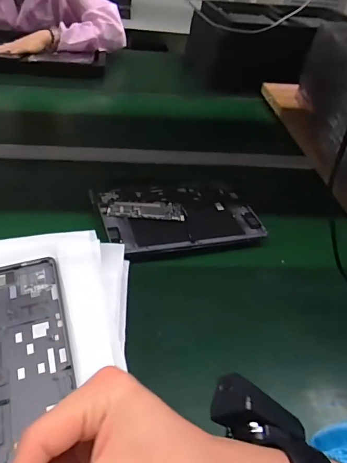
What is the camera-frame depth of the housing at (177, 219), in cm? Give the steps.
Edges: (103, 227), (257, 215)
Physical span parallel to the image plane ≈ 25.5 cm
Span in pixels = sqrt((257 - 103)^2 + (227 - 215)^2) = 154 px
Focal length ≈ 400 px
Distance = focal length * physical span / span in pixels = 400 * 25.5 / 154 = 66.2 cm
